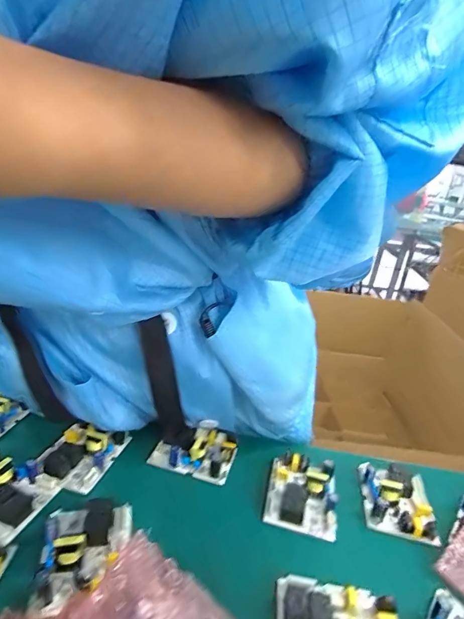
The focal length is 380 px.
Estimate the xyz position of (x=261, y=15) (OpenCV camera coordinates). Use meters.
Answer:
(0.009, -0.095, 0.123)

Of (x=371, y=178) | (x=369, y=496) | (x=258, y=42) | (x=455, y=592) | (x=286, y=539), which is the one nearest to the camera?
(x=258, y=42)

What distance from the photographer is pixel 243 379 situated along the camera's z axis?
348 millimetres

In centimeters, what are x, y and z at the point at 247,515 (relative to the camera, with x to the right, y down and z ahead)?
(1.8, 23.7, 43.9)

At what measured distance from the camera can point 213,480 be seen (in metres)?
0.372

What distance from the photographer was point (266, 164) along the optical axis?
17.4 cm

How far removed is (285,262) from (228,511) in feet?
1.097

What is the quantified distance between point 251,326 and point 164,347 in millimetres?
81

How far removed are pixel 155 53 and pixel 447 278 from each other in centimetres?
95.3

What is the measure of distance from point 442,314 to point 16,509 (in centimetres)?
90.8

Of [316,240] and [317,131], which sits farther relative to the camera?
[316,240]

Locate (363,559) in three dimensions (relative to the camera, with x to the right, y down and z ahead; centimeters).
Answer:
(13.6, 25.7, 39.2)

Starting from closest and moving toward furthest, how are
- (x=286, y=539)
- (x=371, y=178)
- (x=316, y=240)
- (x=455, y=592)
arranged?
(x=371, y=178)
(x=316, y=240)
(x=455, y=592)
(x=286, y=539)

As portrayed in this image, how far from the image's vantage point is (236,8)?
0.419 feet

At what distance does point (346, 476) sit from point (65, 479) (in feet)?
0.966

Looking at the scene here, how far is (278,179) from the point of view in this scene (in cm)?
18.4

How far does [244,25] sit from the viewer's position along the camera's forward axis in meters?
0.127

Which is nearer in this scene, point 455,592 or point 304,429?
point 455,592

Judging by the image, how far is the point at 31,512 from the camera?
310 mm

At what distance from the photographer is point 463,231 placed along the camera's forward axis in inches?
35.01

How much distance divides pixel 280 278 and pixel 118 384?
195 mm

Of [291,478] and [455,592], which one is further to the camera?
[291,478]

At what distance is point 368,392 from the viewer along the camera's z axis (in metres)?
1.117
